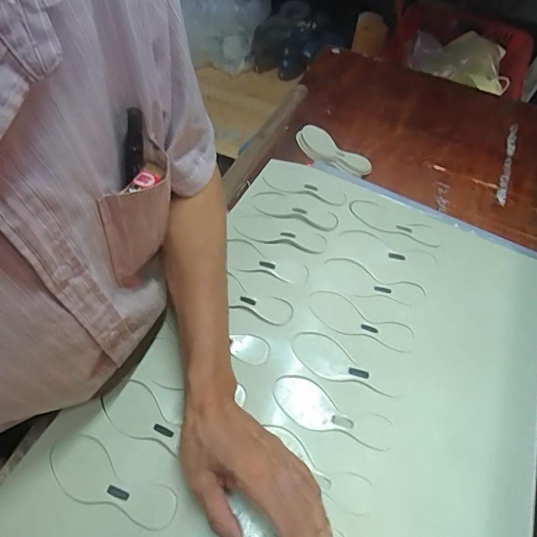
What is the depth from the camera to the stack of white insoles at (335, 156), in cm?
72.0
